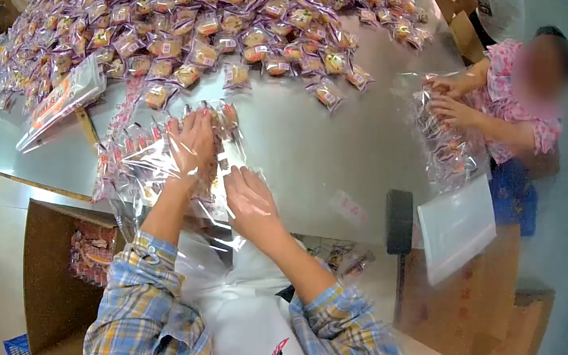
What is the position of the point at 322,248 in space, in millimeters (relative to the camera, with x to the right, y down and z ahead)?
(195, 347, 1178)

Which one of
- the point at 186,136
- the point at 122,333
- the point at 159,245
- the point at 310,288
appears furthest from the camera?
the point at 186,136

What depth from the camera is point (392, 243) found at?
571 millimetres

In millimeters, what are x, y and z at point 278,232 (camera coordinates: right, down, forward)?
(-8, 92, 406)

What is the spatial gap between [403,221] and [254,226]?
40.6cm

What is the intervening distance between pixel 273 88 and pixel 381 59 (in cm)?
46.6

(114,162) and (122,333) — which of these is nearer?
(122,333)

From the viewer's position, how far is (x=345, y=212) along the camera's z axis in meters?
0.567

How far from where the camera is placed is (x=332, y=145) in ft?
1.981

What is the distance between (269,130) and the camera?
0.590 m

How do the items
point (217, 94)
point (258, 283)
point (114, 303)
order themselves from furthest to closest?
point (217, 94) → point (258, 283) → point (114, 303)

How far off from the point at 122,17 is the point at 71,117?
11.93 inches

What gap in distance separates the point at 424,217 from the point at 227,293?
1.769 ft

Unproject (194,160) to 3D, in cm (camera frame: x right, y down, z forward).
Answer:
(-16.0, -3.2, 42.1)

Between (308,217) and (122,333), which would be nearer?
(122,333)

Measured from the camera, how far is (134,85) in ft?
1.773

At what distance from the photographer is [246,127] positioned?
586 millimetres

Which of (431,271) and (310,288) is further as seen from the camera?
(431,271)

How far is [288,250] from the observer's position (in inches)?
15.36

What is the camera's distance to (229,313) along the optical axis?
16.05 inches

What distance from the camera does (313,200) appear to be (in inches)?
22.07

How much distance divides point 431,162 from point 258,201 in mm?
548

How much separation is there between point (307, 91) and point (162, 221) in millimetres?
478
